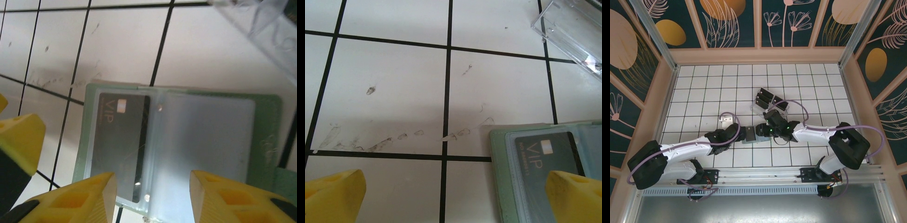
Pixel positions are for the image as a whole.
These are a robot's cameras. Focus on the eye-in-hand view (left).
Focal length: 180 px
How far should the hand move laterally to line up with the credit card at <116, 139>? left 3.0 centimetres
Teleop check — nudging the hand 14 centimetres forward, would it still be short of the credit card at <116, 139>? no
